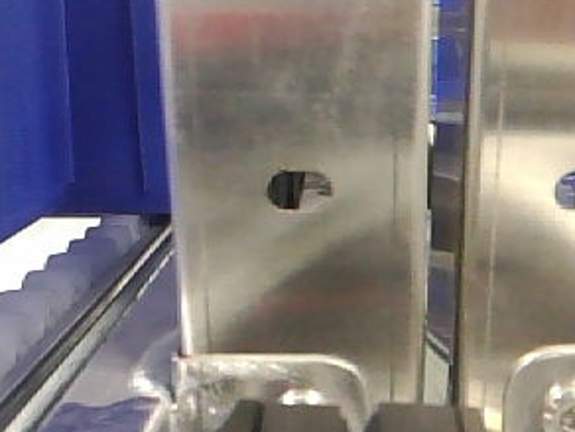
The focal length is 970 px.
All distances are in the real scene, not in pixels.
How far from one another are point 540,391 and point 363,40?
0.08 meters

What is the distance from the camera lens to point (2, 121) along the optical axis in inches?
16.09

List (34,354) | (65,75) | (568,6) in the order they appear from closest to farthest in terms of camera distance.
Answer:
(568,6) → (34,354) → (65,75)

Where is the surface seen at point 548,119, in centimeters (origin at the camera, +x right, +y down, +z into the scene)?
(4.9, -1.8, 18.0)

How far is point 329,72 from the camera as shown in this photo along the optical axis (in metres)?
0.17

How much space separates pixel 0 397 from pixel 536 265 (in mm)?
222

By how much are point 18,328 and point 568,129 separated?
0.27m

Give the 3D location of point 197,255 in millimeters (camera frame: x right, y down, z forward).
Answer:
(-17, 7, 184)

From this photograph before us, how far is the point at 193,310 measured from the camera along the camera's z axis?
18.5cm

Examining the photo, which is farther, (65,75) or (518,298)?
(65,75)

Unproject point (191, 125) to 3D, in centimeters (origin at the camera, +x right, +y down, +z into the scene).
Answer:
(-1.7, -1.6, 17.7)

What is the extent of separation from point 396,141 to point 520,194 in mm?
28

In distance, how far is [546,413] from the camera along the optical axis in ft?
0.63

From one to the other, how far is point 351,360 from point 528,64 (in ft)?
0.21

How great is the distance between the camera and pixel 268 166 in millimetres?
178

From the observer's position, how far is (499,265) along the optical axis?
0.19m

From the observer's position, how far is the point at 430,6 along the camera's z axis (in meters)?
0.17

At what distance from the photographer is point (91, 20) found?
520mm

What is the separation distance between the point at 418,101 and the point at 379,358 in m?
0.05

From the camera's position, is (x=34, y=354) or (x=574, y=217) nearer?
(x=574, y=217)

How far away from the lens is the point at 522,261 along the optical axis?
189 millimetres

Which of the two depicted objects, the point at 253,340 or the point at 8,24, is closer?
the point at 253,340

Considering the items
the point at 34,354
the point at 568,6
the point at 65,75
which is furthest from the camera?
the point at 65,75
